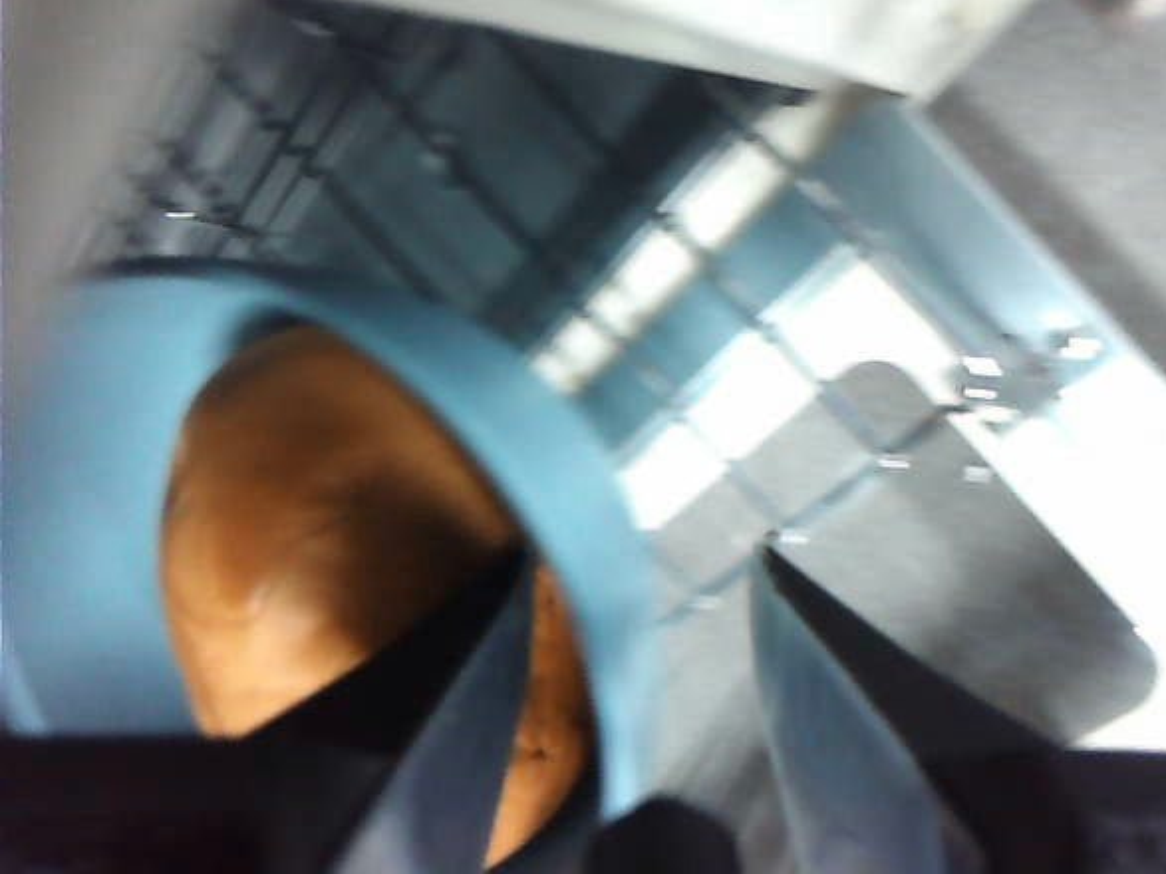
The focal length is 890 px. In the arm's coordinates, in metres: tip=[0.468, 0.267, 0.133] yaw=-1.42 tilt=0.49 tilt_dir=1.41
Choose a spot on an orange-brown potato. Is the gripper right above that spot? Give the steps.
Orange-brown potato: at (320, 537)
Going straight down, the gripper lands at: (650, 567)
Gap right in the picture ≈ -0.033 m
Gap up in the picture ≈ 0.009 m
Picture right, in the arm's axes = (cos(yaw), sin(yaw)) = (cos(-1.42), sin(-1.42)) = (0.150, -0.989)
Picture up, in the arm's axes = (-sin(yaw), cos(yaw)) = (0.989, 0.150)
Move = gap right × picture right + gap up × picture up = -0.033 × (0.150, -0.989) + 0.009 × (0.989, 0.150) = (0.004, 0.034) m
Target = tip + move = (0.468, 0.267) + (0.004, 0.034) = (0.472, 0.301) m
Length of the move = √(0.004² + 0.034²) = 0.034 m
Lined up (within 0.02 m)? 0.034 ≥ 0.02, so no
